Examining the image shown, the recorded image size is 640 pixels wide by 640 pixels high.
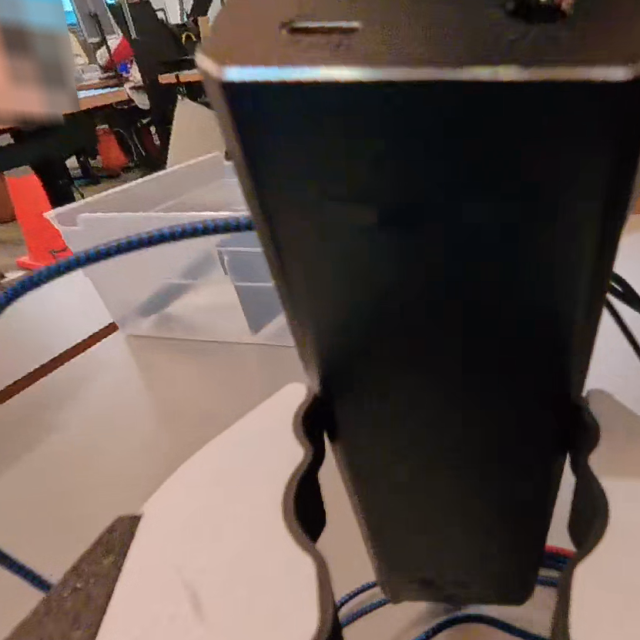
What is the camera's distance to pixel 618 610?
0.209 ft

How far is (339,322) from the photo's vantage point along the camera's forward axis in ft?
0.329

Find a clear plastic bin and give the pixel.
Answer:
(176, 280)

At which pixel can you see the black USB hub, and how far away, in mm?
(440, 313), 94 mm

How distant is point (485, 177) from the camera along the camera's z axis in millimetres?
77

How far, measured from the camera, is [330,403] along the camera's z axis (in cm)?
11.4

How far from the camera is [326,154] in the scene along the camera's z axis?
8.0cm

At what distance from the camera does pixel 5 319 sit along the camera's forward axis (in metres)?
0.672
